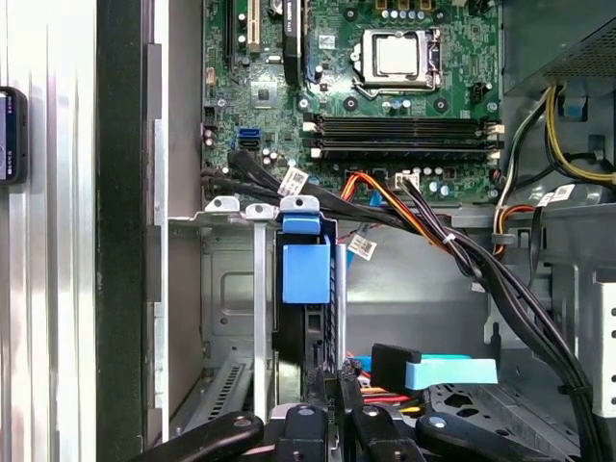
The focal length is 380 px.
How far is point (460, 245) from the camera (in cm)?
25.8
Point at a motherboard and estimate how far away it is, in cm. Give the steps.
Location: (332, 89)
Endpoints: (203, 101), (499, 101)
Apparent span = 499 - 203 = 296 px
True span ≈ 24.4 cm
Depth = focal length * true span / apparent span = 380 * 24.4 / 296 = 31.3 cm
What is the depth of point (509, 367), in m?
0.305
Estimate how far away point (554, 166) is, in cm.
29.0
